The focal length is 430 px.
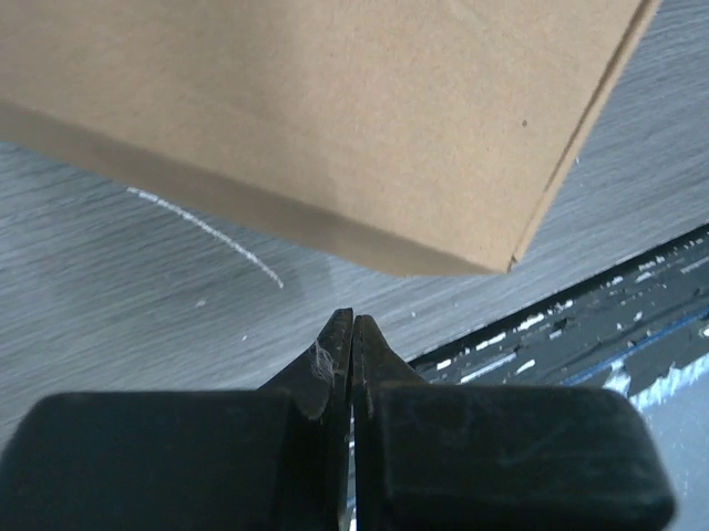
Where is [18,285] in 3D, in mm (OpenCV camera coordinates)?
(-105, 6, 134)

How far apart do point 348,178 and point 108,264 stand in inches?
3.73

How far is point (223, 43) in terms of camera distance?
0.077m

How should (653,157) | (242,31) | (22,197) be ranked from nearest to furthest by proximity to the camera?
(242,31) → (22,197) → (653,157)

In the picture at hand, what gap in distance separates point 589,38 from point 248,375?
161 mm

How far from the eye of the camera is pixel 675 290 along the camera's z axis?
275 mm

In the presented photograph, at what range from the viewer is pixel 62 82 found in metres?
0.072

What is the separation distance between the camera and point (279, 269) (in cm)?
16.6

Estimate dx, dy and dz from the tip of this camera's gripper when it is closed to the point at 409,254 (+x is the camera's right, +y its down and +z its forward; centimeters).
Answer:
(1.8, -2.0, -2.6)

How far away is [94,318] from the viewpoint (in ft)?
0.482

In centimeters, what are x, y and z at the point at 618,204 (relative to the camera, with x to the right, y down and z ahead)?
(13.8, -3.3, 22.6)

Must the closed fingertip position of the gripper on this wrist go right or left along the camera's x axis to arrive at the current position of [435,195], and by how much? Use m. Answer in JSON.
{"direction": "right", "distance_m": 0.022}

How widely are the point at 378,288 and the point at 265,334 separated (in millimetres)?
51

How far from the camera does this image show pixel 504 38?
0.315 ft

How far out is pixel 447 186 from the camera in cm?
10.5

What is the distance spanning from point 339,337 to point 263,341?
0.069 metres

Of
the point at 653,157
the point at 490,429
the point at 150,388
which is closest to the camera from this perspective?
the point at 490,429

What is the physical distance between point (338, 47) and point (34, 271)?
118 mm

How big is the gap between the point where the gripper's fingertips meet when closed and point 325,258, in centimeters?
3.2

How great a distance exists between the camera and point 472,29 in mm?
92

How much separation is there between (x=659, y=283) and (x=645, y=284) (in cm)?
1.4

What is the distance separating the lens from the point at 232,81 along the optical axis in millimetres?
80

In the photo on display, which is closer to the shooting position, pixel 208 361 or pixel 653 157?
pixel 208 361

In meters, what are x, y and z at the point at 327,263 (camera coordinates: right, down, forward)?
(-0.011, -0.001, 0.173)

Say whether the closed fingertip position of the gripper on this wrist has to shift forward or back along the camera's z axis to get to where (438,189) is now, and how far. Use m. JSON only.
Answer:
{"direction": "back", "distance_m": 0.045}

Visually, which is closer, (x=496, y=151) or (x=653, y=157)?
(x=496, y=151)
